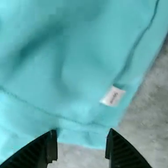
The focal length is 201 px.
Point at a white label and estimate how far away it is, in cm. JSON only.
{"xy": [113, 95], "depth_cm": 13.8}
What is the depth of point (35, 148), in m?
0.11
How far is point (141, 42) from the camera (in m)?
0.13
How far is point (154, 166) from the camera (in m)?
0.18
